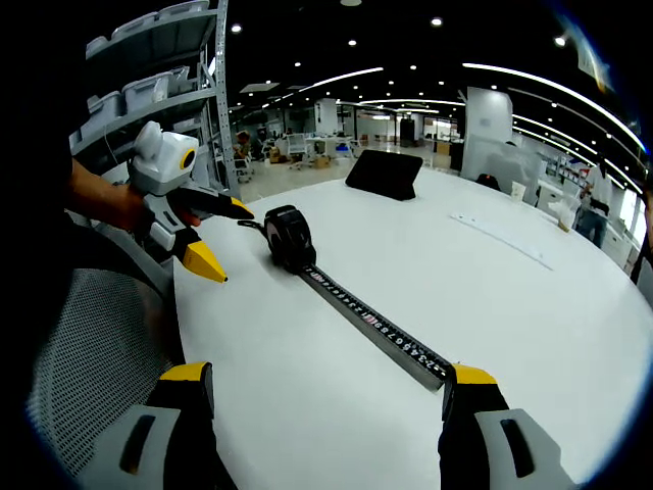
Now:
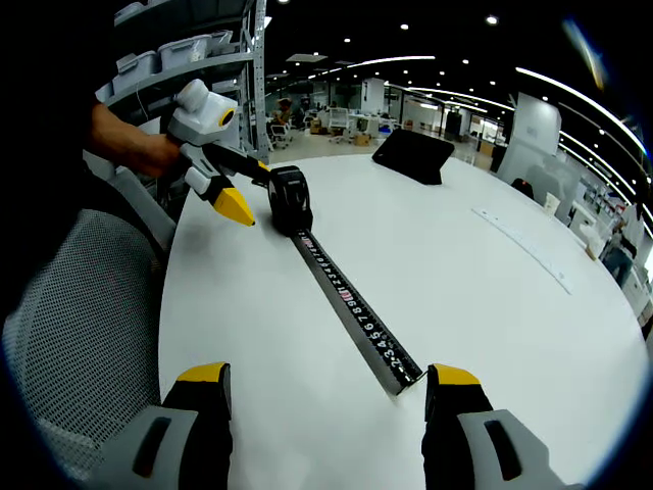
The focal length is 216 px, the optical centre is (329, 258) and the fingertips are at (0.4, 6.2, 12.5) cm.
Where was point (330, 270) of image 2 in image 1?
[348, 299]
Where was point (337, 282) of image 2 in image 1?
[358, 309]
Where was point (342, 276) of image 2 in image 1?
[360, 302]
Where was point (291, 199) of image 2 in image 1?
[295, 239]
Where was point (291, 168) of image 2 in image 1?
[288, 208]
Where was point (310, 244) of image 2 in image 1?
[321, 279]
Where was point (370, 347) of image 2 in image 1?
[405, 357]
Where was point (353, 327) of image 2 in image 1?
[385, 344]
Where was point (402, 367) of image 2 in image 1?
[436, 366]
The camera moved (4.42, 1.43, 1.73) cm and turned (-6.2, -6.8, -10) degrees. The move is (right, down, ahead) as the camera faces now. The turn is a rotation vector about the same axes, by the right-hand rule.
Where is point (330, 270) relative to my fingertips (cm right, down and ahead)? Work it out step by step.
In image 1: (348, 299)
Lens distortion: small
Without the rotation = (348, 299) rotated by (6.2, 6.8, 10) degrees = (368, 281)
Shift in x = 368 − 330 = 38 px
Pixels from centre = 368 − 329 = 39 px
Depth = (focal length × move right − pixels from centre × move ahead) / shift = (216 × 4.42 − 39 × 1.73) / 38 = (954.72 − 67.47) / 38 = 887.25 / 38 = 23.3 cm
Right of the camera = (x − centre x) × depth / focal length = (330 − 329) × 23.3 / 216 = 0.1 cm
Down from the camera = (y − centre y) × depth / focal length = (270 − 258) × 23.3 / 216 = 1.3 cm
From the fingertips = (right, down, depth) − fingertips = (0.1, 1.3, 23.3) − (0.4, 6.2, 12.5) = (-0.3, -4.9, 10.8) cm
Between the fingers? no
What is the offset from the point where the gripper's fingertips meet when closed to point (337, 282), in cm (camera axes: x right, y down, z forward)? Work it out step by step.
In image 1: (358, 309)
Lens distortion: small
Without the rotation = (358, 309) rotated by (6.2, 6.8, 10) degrees = (376, 292)
Shift in x = 376 − 337 = 39 px
Pixels from centre = 376 − 329 = 47 px
Depth = (focal length × move right − pixels from centre × move ahead) / shift = (216 × 4.42 − 47 × 1.73) / 39 = (954.72 − 81.31) / 39 = 873.41 / 39 = 22.4 cm
Right of the camera = (x − centre x) × depth / focal length = (337 − 329) × 22.4 / 216 = 0.8 cm
Down from the camera = (y − centre y) × depth / focal length = (282 − 258) × 22.4 / 216 = 2.5 cm
From the fingertips = (right, down, depth) − fingertips = (0.8, 2.5, 22.4) − (0.4, 6.2, 12.5) = (0.4, -3.7, 9.9) cm
Between the fingers? no
